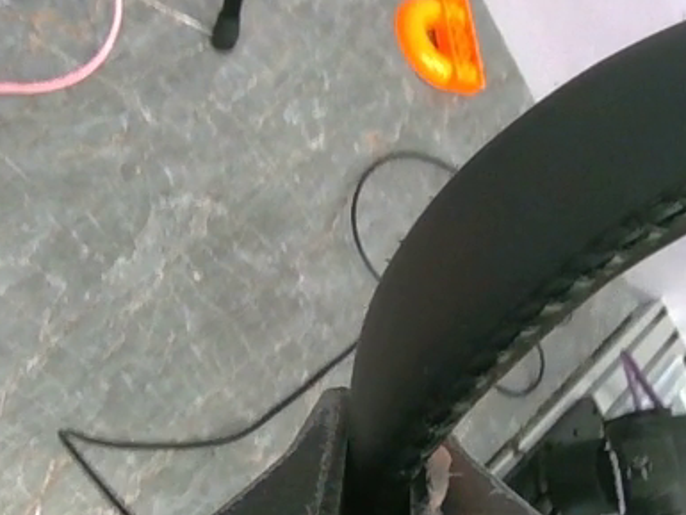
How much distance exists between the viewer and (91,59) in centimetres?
49.2

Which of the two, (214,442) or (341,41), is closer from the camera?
(214,442)

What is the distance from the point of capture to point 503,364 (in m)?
0.083

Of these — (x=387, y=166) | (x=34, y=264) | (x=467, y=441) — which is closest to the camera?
(x=34, y=264)

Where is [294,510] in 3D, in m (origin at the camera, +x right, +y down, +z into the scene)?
(-0.005, 0.028, 0.085)

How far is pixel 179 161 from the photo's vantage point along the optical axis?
50.8 cm

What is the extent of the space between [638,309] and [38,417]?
0.620m

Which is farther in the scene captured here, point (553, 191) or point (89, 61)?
point (89, 61)

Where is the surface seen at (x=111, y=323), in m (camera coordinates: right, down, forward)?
(-0.130, 0.038, 0.442)

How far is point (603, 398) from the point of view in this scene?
2.303 feet

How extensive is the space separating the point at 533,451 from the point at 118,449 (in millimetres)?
341

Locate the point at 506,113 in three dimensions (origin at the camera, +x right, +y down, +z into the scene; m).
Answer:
(0.163, -0.142, 0.763)

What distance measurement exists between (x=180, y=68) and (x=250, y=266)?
142mm

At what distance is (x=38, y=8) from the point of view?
48.2 cm

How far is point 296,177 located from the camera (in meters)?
0.564

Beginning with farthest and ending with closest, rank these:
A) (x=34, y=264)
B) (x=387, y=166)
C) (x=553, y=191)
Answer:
(x=387, y=166) > (x=34, y=264) > (x=553, y=191)

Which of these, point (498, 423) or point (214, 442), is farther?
point (498, 423)

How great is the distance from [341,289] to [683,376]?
18.18 inches

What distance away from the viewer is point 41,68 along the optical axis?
0.469 m

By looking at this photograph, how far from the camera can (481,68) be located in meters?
0.715

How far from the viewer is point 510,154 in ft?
0.298

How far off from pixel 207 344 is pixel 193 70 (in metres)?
0.193
